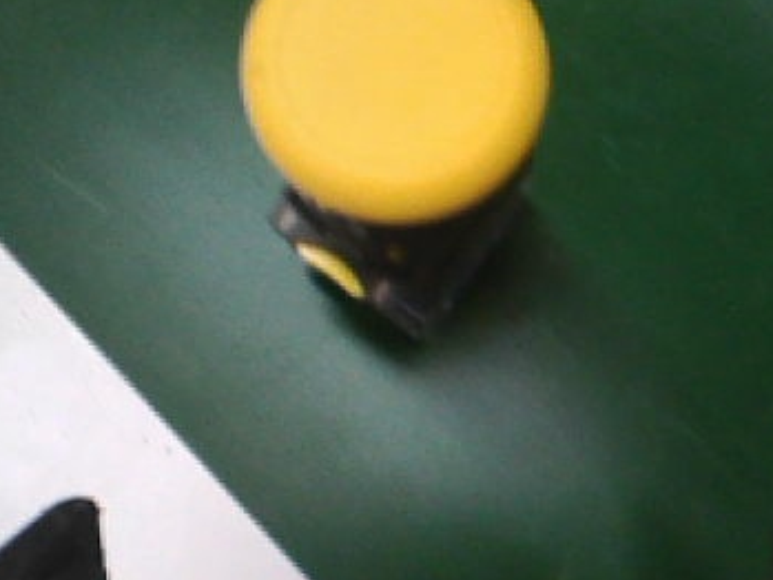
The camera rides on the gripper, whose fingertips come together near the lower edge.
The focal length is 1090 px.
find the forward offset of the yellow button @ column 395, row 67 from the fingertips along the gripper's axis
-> 0.020 metres
